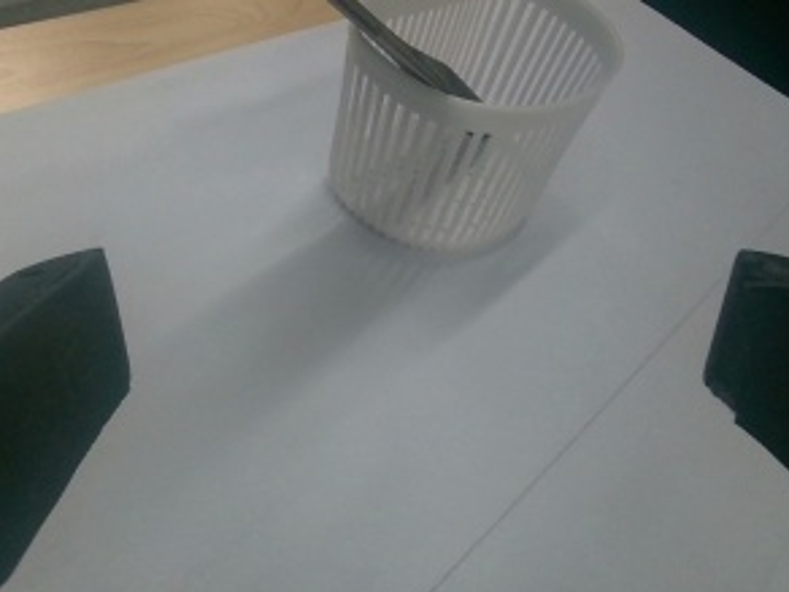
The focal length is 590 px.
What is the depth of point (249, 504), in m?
0.211
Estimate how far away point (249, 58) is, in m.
0.362
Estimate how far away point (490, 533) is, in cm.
22.5
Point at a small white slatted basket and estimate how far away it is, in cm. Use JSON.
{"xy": [444, 160], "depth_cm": 24.4}
